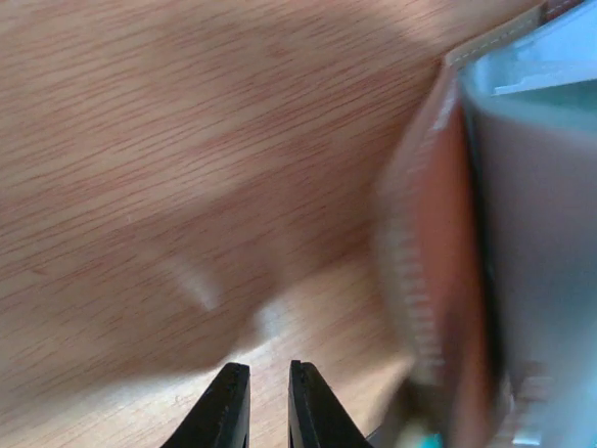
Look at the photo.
Input: Compute the distance along the gripper's forward axis from the finger tips to the card holder at (455, 268).
Output: It's 1.7 cm.
Input: Shift needed to aim at the card holder at (455, 268), excluding any forward motion?
Output: Shift 4.7 cm right and 2.2 cm up.
